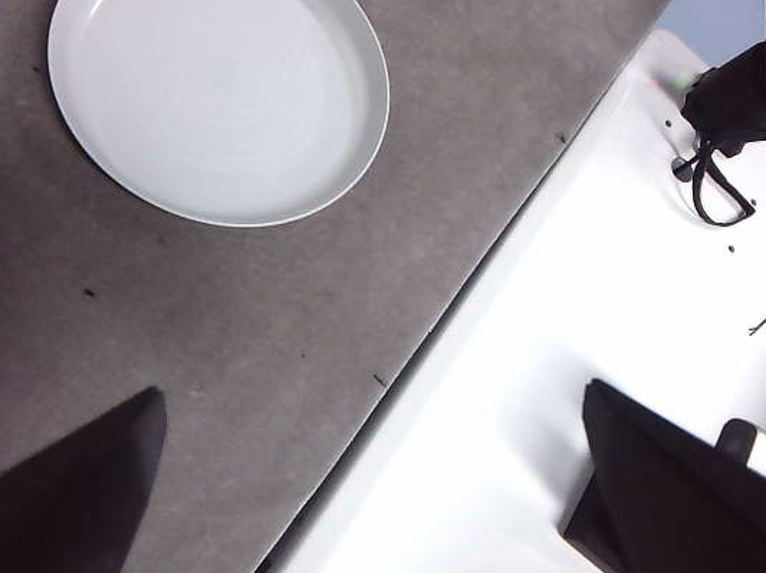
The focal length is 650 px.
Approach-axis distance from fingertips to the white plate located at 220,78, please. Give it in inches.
Around 11.1 in to go.
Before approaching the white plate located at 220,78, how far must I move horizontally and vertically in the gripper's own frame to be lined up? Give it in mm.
Shift 91 mm left and 29 mm up.
